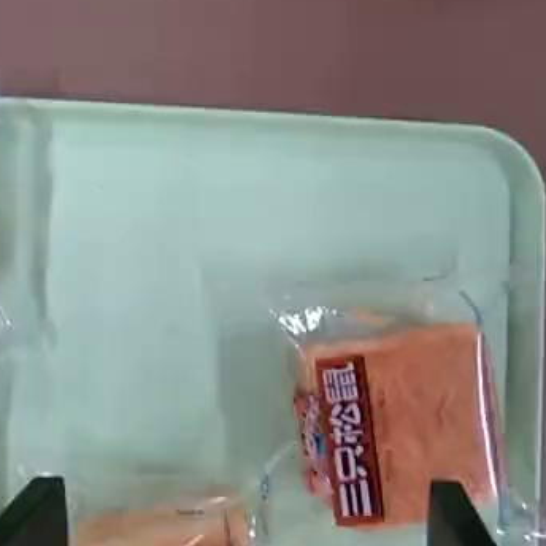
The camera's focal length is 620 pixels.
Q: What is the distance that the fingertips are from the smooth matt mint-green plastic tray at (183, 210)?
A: Approximately 5.9 inches
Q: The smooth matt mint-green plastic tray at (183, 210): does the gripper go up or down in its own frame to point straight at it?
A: Up
